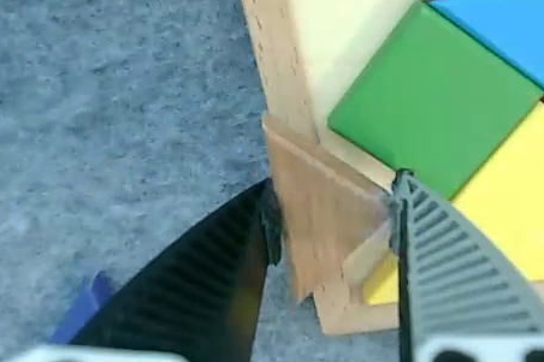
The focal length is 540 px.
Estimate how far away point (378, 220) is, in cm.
11.6
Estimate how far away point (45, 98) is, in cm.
13.3
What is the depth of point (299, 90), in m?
0.12
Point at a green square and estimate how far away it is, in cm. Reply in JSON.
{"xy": [433, 101], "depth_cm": 12.1}
